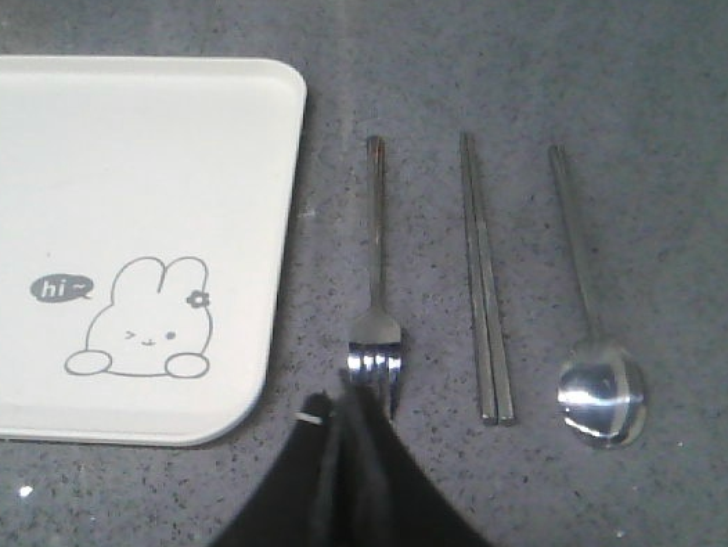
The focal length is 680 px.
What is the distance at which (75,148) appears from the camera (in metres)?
0.406

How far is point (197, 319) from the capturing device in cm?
33.1

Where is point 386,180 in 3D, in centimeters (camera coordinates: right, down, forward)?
(1.3, -5.3, 39.0)

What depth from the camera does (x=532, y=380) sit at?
1.026ft

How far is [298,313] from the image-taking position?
1.097 feet

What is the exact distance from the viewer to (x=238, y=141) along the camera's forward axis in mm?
408

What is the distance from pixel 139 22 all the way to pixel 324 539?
0.494m

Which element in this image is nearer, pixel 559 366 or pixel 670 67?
pixel 559 366

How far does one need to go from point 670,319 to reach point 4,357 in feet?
1.034

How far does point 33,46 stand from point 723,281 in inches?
18.12

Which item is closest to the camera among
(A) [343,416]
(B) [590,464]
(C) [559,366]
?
(A) [343,416]

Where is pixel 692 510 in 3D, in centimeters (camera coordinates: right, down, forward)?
(12.8, 9.2, 27.8)

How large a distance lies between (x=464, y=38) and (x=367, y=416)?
418 mm

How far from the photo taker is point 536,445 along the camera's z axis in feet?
0.965

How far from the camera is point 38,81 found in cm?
44.6

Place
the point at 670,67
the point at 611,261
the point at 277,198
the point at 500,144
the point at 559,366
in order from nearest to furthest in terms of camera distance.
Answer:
the point at 559,366 < the point at 611,261 < the point at 277,198 < the point at 500,144 < the point at 670,67

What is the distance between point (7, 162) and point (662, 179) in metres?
0.378

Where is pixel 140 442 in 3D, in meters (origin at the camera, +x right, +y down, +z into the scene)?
(-0.095, 0.072, 0.288)

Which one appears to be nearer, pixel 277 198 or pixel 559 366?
pixel 559 366

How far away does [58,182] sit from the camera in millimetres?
389

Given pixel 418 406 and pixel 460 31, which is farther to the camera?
pixel 460 31

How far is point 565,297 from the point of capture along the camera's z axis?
0.340 meters

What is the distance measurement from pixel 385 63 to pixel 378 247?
16.1 centimetres
